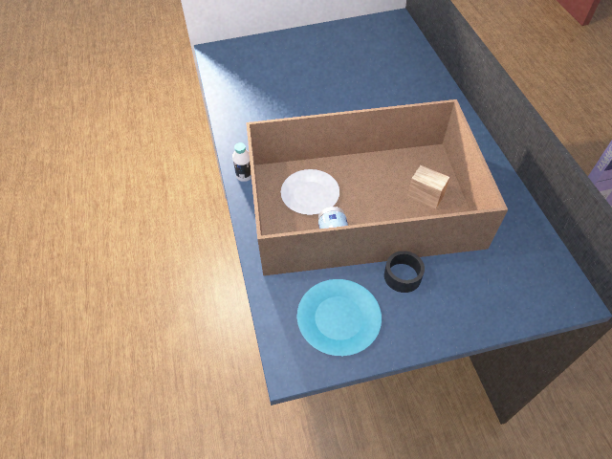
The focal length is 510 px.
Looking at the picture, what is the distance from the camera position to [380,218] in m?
1.438

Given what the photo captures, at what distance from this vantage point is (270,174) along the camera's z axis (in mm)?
1538

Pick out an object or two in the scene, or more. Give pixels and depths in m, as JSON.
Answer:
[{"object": "plate", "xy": [310, 191], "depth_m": 1.492}, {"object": "bottle", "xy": [242, 163], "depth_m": 1.463}, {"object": "block", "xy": [427, 186], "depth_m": 1.404}]

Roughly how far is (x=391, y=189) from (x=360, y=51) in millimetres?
665

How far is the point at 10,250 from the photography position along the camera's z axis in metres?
2.503

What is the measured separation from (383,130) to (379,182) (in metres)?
0.153

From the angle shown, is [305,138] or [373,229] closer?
[373,229]

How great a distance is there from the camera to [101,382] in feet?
6.922

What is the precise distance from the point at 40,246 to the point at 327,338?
1892mm

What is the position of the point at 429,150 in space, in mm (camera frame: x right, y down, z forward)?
(379, -242, 1586)

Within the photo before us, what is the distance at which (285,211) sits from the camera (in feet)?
4.775

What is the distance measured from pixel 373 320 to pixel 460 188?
0.506 m

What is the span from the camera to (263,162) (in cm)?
155.5

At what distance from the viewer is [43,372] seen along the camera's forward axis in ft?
7.012

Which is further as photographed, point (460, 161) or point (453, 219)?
point (460, 161)

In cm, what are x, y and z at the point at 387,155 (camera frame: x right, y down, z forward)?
(25.0, -22.6, 157.7)

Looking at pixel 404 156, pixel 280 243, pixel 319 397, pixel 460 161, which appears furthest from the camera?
pixel 319 397

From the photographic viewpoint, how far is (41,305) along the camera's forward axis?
2322mm
